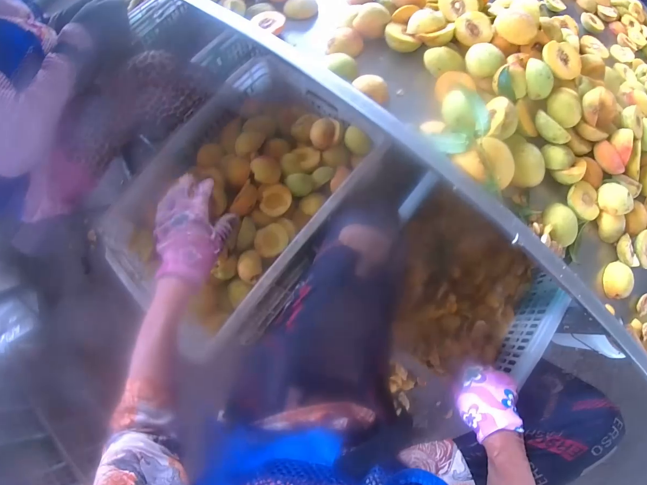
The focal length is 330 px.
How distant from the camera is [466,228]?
69.5 centimetres

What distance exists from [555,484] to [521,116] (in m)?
0.503

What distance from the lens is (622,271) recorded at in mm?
328

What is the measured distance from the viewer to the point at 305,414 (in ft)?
1.167

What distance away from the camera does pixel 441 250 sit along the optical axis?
0.664 m

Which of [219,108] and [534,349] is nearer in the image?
[534,349]

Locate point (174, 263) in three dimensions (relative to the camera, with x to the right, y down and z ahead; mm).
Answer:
(-189, 26, 388)

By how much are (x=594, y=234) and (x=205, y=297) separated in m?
0.648

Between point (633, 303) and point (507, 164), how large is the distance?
12.41 inches

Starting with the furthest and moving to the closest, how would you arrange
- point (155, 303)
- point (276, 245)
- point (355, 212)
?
point (276, 245) → point (355, 212) → point (155, 303)

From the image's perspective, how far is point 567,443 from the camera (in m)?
0.264

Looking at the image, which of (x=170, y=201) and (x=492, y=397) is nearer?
(x=492, y=397)

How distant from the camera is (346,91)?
0.392 m

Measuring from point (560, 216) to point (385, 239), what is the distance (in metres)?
0.240

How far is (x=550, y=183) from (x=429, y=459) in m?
0.426

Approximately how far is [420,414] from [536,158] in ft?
2.075

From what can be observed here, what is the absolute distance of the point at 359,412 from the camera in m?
0.366

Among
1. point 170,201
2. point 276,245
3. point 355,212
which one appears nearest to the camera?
point 170,201

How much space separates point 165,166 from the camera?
598 millimetres

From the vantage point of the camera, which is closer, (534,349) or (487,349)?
(534,349)

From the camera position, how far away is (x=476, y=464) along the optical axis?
0.327 m

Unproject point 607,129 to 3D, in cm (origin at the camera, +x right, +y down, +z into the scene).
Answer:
(41.3, -17.3, 33.7)

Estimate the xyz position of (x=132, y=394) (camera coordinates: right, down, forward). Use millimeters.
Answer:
(-224, 168, 303)
